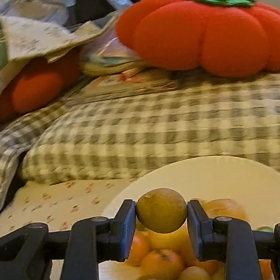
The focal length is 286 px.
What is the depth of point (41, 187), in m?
0.462
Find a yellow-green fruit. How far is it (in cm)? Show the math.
Location: (161, 211)
Edge pixels: (161, 188), (161, 233)
Span in the image = 233 - 188 = 45 px
Physical span ≈ 2.3 cm
Distance from the camera = focal length * physical span / span in the image = 286 * 2.3 / 45 = 14.6 cm
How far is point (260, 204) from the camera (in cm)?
27.6
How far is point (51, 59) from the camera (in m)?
0.586
